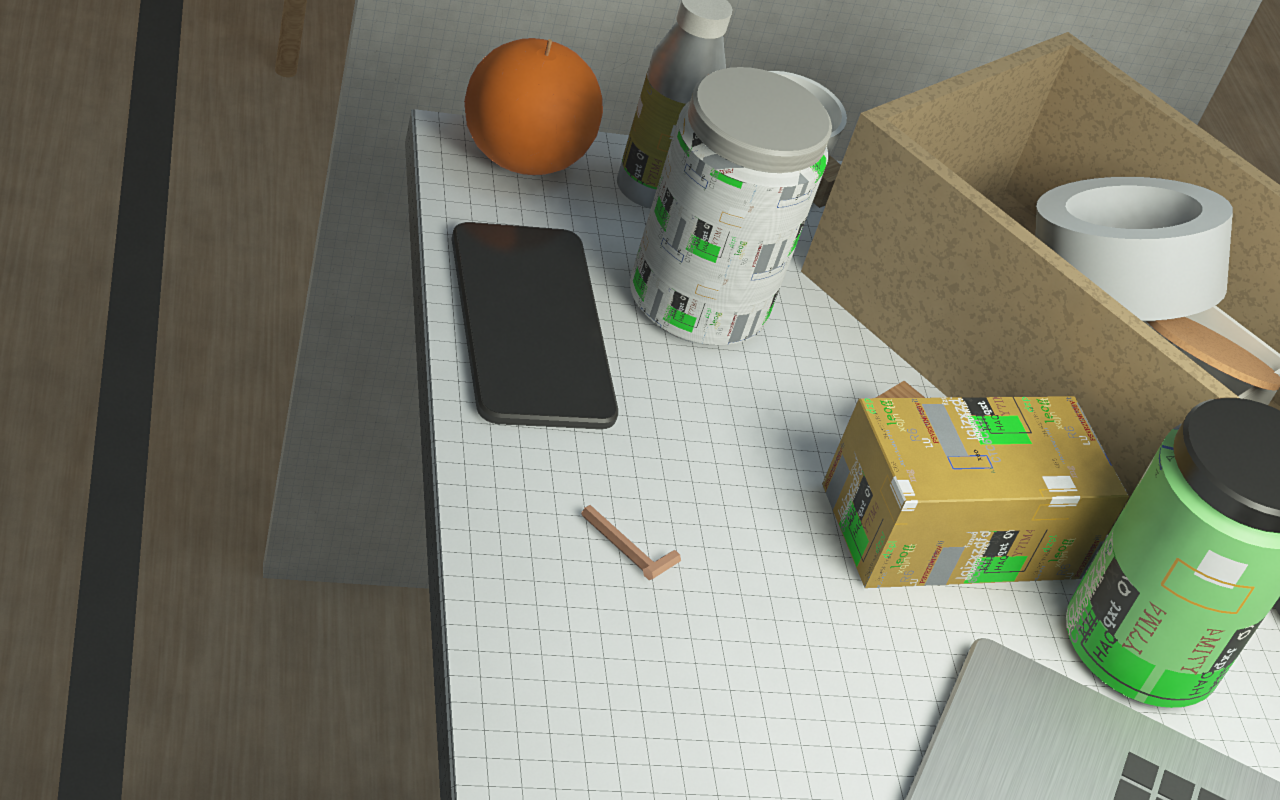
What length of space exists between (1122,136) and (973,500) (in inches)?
13.60

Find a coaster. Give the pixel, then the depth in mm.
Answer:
(1217, 351), 1137 mm

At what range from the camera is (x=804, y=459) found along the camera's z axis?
110.9 centimetres

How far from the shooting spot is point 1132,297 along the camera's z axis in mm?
1119

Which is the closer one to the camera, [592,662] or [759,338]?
[592,662]

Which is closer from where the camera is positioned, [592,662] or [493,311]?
[592,662]

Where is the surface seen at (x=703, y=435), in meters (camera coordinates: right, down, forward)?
(0.035, 0.019, 1.104)

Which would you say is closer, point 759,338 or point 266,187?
point 759,338

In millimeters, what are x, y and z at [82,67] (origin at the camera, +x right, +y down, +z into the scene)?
(-697, -416, 2532)

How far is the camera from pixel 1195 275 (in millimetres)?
1119

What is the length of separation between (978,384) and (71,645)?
107.3 centimetres

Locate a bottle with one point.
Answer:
(671, 92)

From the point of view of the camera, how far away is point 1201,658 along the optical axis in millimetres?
1004

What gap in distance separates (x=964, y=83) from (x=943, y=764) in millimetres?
433

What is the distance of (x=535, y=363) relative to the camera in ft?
3.61

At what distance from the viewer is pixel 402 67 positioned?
5.270ft

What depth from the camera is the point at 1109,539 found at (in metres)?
1.02

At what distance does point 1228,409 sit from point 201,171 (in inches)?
66.70

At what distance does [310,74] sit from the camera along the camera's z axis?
2633 millimetres
